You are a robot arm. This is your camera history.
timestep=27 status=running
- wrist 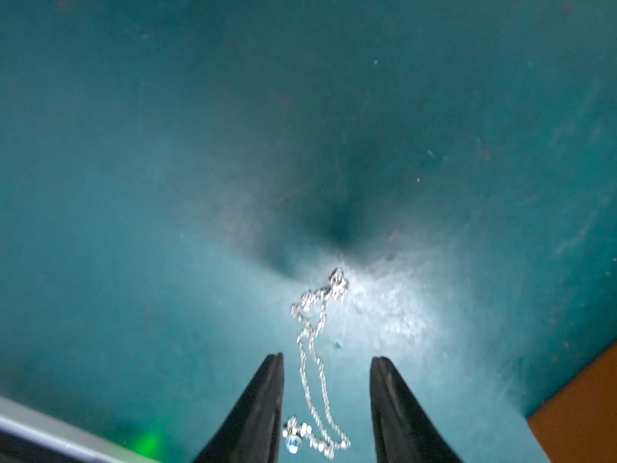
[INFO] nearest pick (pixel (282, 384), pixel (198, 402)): Pixel (282, 384).
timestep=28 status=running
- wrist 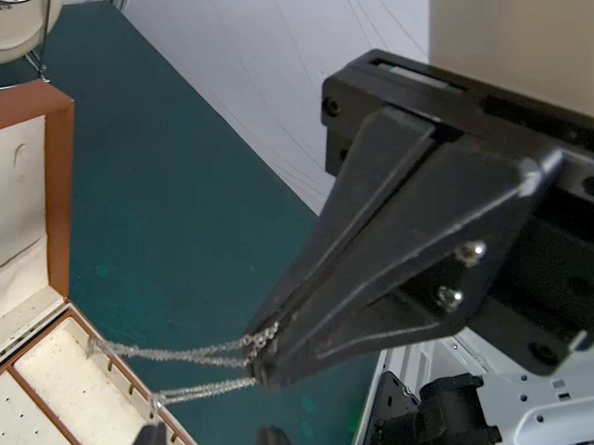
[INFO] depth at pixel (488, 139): 112 mm.
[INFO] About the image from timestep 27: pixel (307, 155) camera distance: 105 mm.
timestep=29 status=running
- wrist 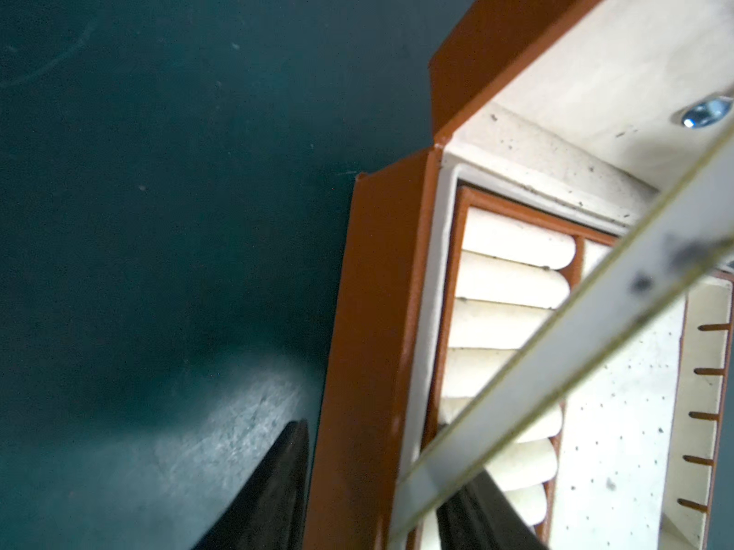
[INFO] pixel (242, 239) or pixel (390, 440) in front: Pixel (390, 440).
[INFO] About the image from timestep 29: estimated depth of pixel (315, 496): 125 mm.
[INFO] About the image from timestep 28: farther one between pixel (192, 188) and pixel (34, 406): Pixel (192, 188).
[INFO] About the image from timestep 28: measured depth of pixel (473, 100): 122 mm.
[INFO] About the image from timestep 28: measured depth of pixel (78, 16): 590 mm.
